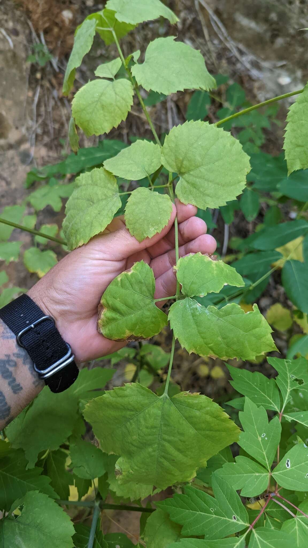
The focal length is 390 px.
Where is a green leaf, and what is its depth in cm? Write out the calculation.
Pixel: (159, 433)
Endpoints: (85, 418), (233, 440)
Span in the image = √((233 - 85)² + (440 - 418)²) = 150 px
Actual span ≈ 11.4 cm
Distance from the camera = focal length · actual span / span in the image = 390 · 11.4 / 150 = 29.6 cm
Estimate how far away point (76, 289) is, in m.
0.39
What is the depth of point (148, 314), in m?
0.30
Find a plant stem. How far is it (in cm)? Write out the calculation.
Pixel: (135, 87)
Endpoints: (110, 28), (159, 145)
Span in the image = √((159 - 110)² + (145 - 28)²) = 127 px
Actual span ≈ 11.3 cm
Distance from the camera = focal length · actual span / span in the image = 390 · 11.3 / 127 = 34.7 cm
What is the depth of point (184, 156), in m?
0.31
